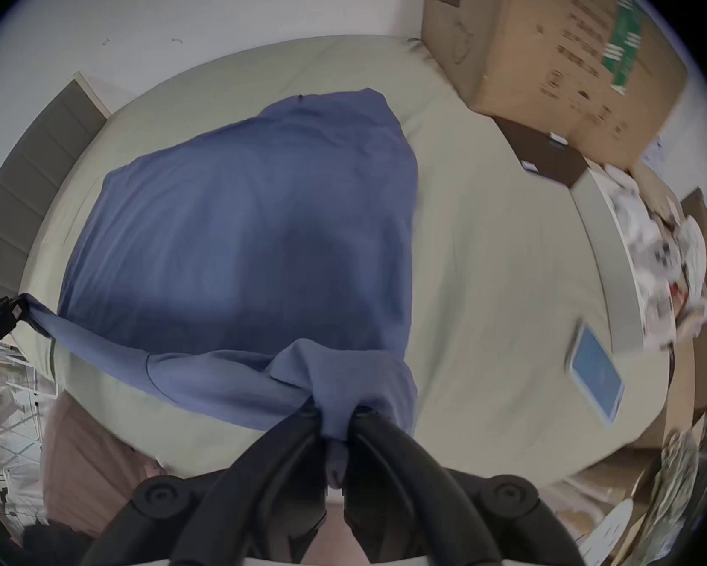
camera to the spot at (151, 134) distance pls
1. 21.0 cm
2. 38.7 cm
3. 71.5 cm
4. 11.4 cm
Answer: 2
At what distance from the camera does the spot at (375, 129) appear?
1. 29.1 cm
2. 16.6 cm
Answer: 1
How much distance lies between the spot at (153, 268) and the spot at (471, 227), point to point?
1. 87.4 cm
2. 187.3 cm
3. 401.1 cm
4. 40.8 cm
Answer: 4
What's the camera's distance to the spot at (471, 227)?
1. 55.9 cm
2. 5.9 cm
3. 26.5 cm
4. 12.5 cm
Answer: 3
Estimate the distance that separates the spot at (395, 197) and the spot at (131, 253).
1. 54.8 cm
2. 38.0 cm
Answer: 2
What's the distance from my viewpoint to the spot at (131, 253)?
1. 25.9 cm
2. 5.8 cm
3. 12.3 cm
4. 54.6 cm
Answer: 1
